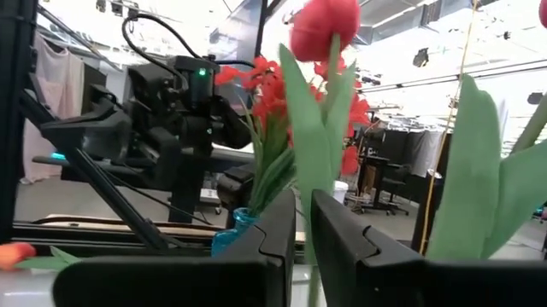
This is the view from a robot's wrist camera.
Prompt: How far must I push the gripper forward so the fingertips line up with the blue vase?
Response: The blue vase: 0.205 meters.

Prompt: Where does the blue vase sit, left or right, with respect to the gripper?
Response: Left, as far as I can tell.

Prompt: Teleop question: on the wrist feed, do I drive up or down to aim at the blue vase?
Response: Shift down.

